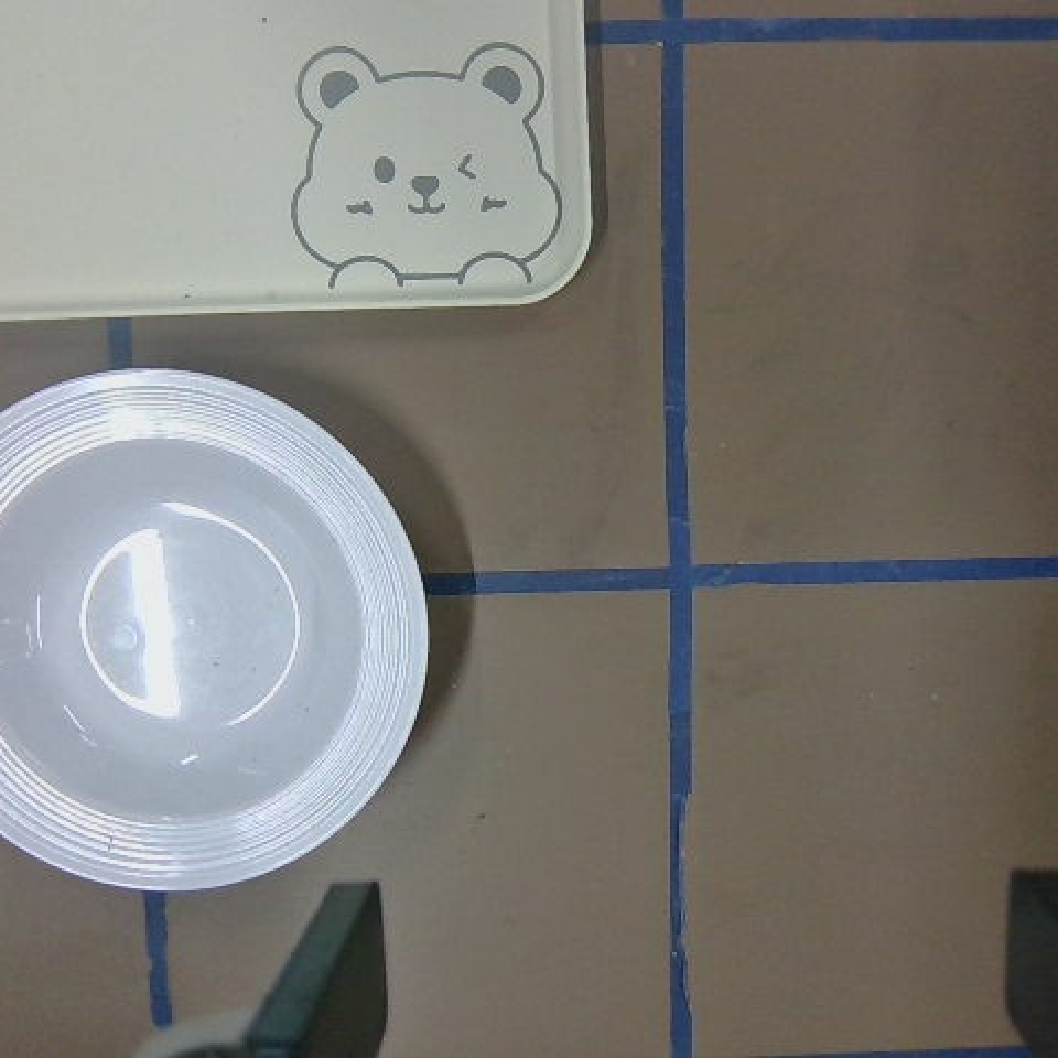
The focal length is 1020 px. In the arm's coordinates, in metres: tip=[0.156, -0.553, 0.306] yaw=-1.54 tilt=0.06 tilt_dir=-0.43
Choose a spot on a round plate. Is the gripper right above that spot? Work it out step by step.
Round plate: pixel (164, 618)
Going straight down, the gripper lands at: (625, 629)
Error right in the picture ≈ -0.205 m
Error up in the picture ≈ 0.010 m
Picture right, in the arm's axes = (cos(yaw), sin(yaw)) = (cos(-1.54), sin(-1.54)) = (0.031, -1.000)
Picture up, in the arm's axes = (-sin(yaw), cos(yaw)) = (1.000, 0.031)
Move = error right · picture right + error up · picture up = -0.205 · (0.031, -1.000) + 0.010 · (1.000, 0.031) = (0.004, 0.205) m
Goal = tip + move = (0.156, -0.553) + (0.004, 0.205) = (0.160, -0.348) m
Distance to move = √(0.004² + 0.205²) = 0.205 m
Lined up (within 0.02 m)? 0.205 ≥ 0.02, so no
